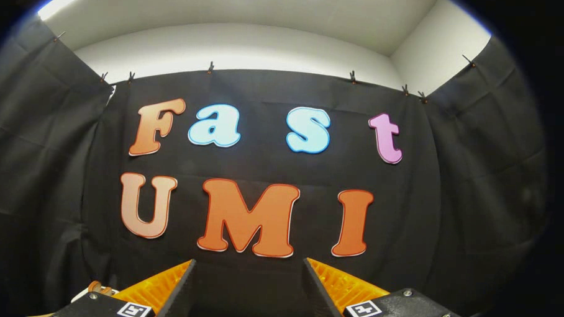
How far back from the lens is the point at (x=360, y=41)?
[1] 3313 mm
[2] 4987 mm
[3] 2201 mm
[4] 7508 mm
3
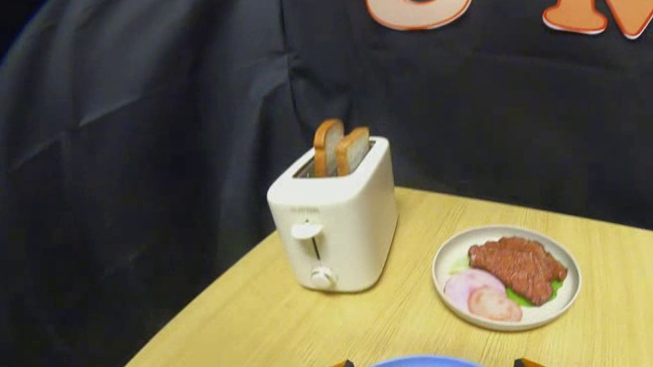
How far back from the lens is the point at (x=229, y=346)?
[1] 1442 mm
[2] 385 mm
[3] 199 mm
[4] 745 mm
2
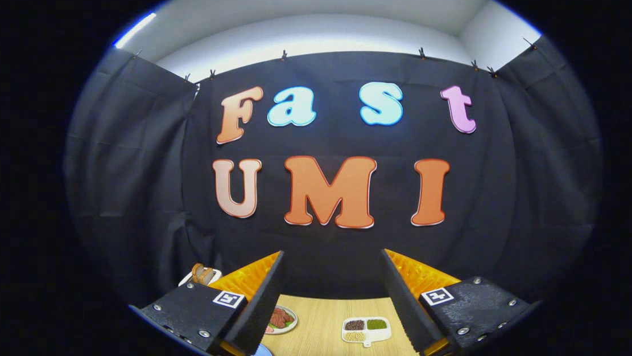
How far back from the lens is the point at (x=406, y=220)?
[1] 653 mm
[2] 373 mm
1
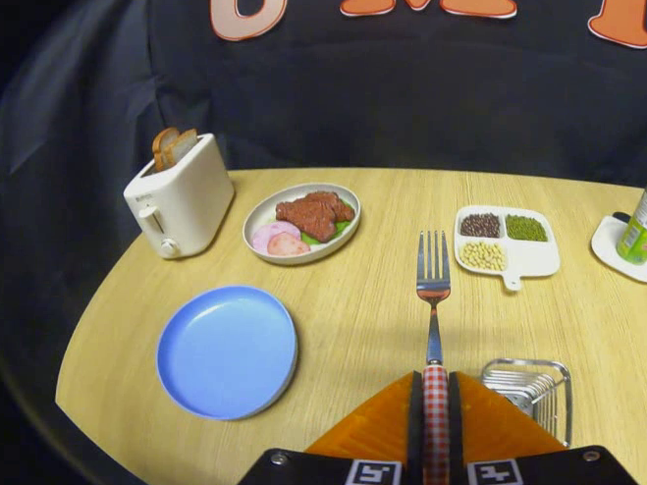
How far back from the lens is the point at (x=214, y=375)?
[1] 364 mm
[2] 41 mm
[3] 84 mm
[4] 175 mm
1
